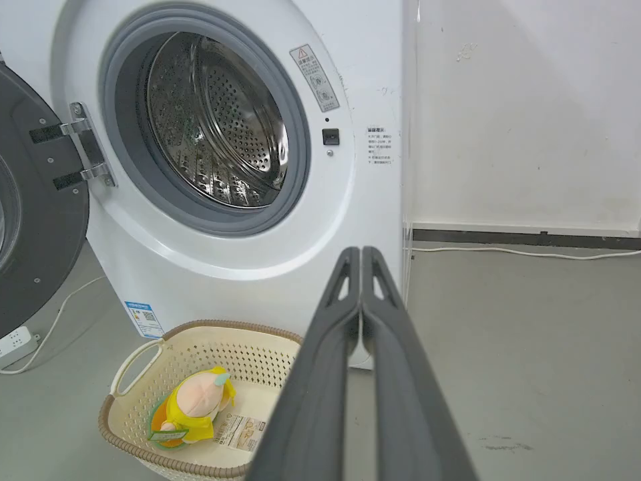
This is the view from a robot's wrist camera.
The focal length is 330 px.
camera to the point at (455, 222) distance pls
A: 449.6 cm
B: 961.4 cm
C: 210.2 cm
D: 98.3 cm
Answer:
D: 98.3 cm
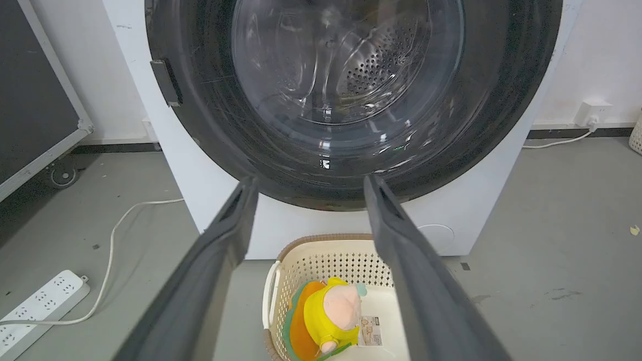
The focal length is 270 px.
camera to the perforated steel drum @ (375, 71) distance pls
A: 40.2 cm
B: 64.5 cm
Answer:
A: 40.2 cm
